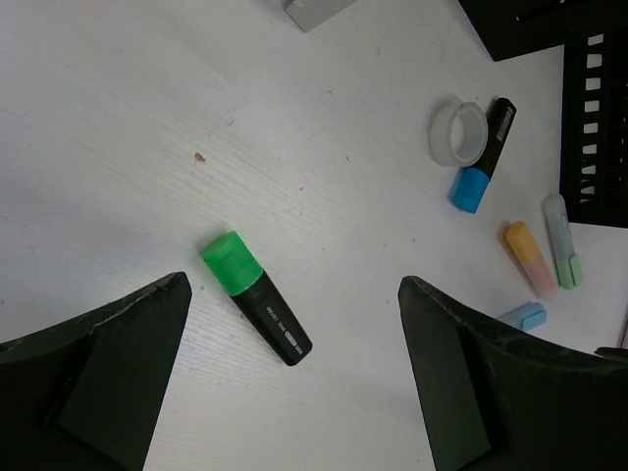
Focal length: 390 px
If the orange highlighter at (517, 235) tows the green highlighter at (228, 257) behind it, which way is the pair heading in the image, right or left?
right
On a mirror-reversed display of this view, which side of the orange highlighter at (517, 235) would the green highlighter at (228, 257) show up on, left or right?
right
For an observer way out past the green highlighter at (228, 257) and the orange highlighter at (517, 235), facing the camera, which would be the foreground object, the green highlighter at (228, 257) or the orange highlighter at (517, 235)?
the orange highlighter
